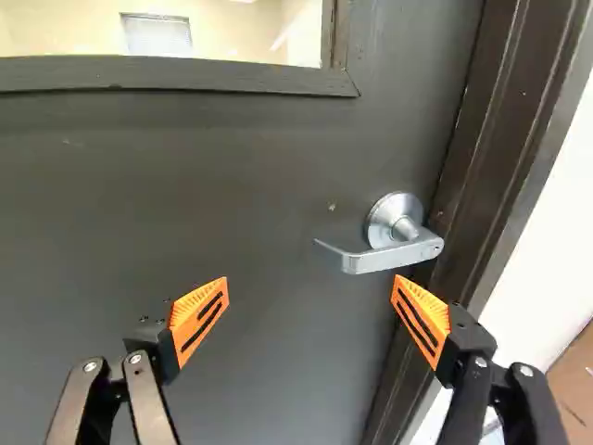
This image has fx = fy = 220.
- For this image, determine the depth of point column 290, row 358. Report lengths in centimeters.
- 34.7cm, roughly.
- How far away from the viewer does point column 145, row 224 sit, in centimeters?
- 20.0cm or so.
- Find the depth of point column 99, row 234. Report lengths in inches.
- Maybe 7.5in.
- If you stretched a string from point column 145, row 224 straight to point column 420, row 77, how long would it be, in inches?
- Around 12.0in.
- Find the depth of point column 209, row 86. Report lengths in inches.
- The depth is 6.5in.
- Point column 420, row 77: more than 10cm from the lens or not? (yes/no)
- Yes.
